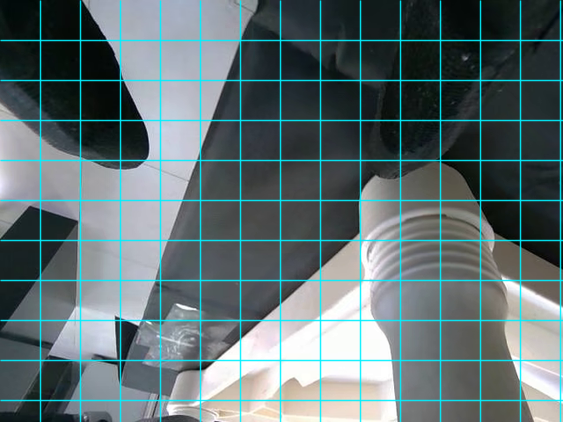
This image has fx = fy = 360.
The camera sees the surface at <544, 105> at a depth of 14.0 centimetres.
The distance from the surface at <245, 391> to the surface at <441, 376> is 33.2 centimetres.
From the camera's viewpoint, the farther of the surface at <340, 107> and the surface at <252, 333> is the surface at <252, 333>.
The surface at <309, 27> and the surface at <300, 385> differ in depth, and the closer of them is the surface at <309, 27>.
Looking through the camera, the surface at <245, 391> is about 38.7 centimetres away.
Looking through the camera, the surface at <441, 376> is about 10.2 centimetres away.
